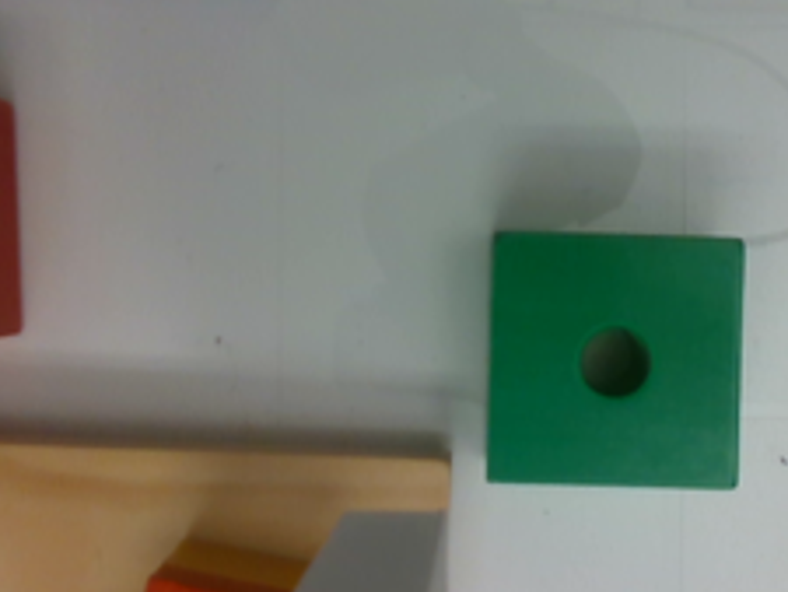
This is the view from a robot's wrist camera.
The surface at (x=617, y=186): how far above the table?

About 0.0 inches.

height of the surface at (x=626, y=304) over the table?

About 1.2 inches.

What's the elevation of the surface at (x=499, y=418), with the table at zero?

About 1.2 inches.

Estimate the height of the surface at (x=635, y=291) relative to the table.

About 1.2 inches.

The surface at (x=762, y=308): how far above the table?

About 0.0 inches.

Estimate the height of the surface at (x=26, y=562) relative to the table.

About 0.7 inches.

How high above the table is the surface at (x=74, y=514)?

About 0.7 inches.

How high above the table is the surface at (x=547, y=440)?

About 1.2 inches.

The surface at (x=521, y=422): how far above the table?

About 1.2 inches.

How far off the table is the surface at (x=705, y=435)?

About 1.2 inches.

